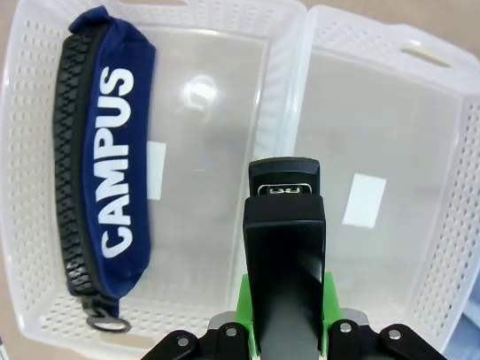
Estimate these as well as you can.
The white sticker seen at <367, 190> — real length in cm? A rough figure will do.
5

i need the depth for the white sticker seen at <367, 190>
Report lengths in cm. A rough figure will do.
30

